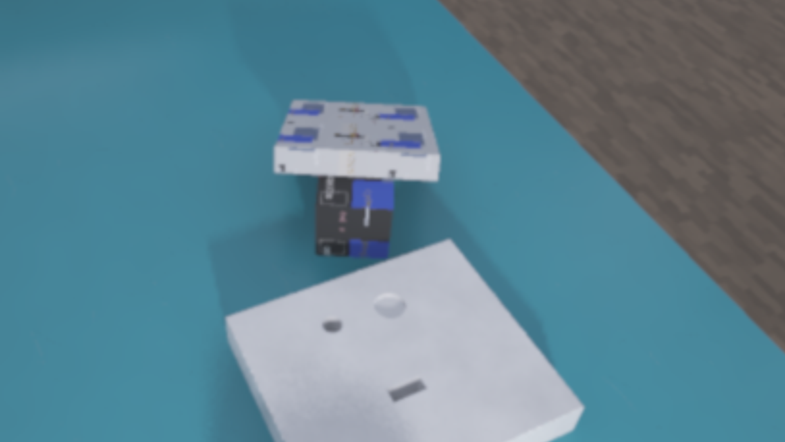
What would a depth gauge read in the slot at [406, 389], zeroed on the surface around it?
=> Around 15 mm.
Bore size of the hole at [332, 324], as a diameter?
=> Around 15 mm.
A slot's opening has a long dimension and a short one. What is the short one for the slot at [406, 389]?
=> Around 11 mm.
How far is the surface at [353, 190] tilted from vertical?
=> Around 90°.
